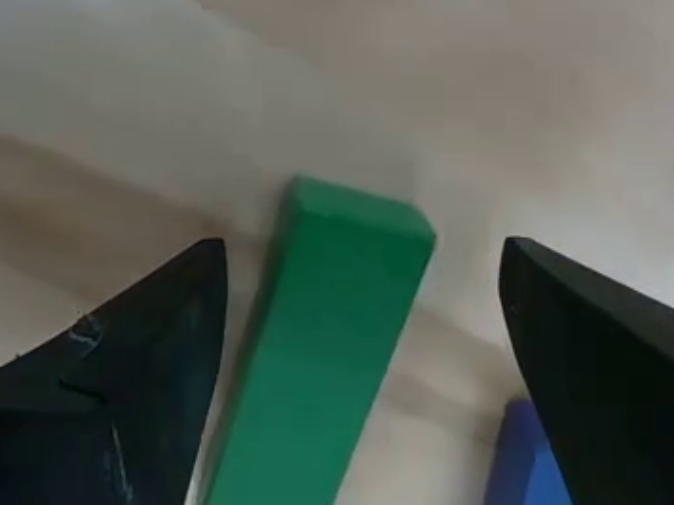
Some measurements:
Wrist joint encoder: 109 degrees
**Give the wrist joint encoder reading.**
109 degrees

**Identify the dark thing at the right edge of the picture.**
It is one of the gripper's fingers.

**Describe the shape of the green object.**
Long rectangular bar

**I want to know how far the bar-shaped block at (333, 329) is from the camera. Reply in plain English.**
The range from the camera to the bar-shaped block at (333, 329) is 107 mm.

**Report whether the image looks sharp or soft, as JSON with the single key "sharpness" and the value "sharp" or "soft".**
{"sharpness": "soft"}

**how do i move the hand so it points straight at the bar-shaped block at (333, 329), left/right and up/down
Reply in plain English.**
To point right at the bar-shaped block at (333, 329), I need to shift 8 mm left and 9 mm down.

